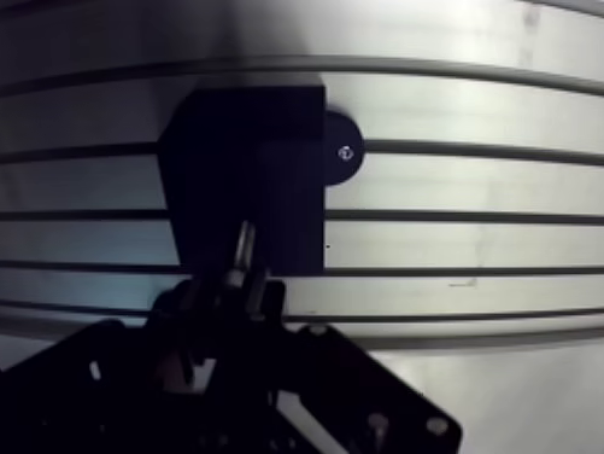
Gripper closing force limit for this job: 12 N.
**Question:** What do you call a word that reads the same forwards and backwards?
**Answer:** A palindrome

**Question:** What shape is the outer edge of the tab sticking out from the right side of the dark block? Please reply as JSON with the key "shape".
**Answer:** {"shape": "rounded"}

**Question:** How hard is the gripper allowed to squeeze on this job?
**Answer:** The gripper's closing force is limited to 12 N.

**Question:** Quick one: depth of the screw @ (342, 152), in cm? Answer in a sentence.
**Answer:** Its depth is about 25.8 centimeters.

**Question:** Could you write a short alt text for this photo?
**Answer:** A dark gripper reaches toward a dark block on a pale surface with dark parallel grooves.

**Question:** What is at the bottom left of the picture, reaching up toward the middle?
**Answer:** A dark robotic gripper

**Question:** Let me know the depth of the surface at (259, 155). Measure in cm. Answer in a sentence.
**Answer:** Its depth is about 19.5 centimeters.

